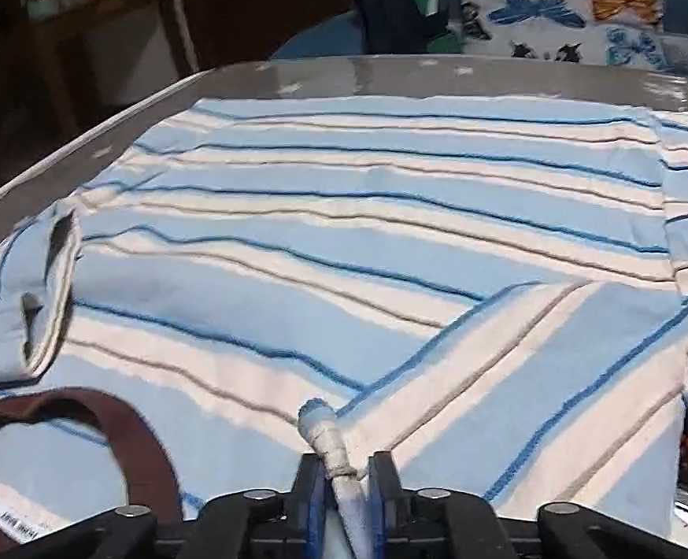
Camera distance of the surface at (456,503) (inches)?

3.9 inches.

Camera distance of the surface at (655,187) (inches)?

11.6 inches.

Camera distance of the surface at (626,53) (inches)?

55.5 inches.

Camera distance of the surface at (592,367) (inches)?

7.7 inches.

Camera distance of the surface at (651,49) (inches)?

55.4 inches.

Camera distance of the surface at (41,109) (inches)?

129.3 inches.

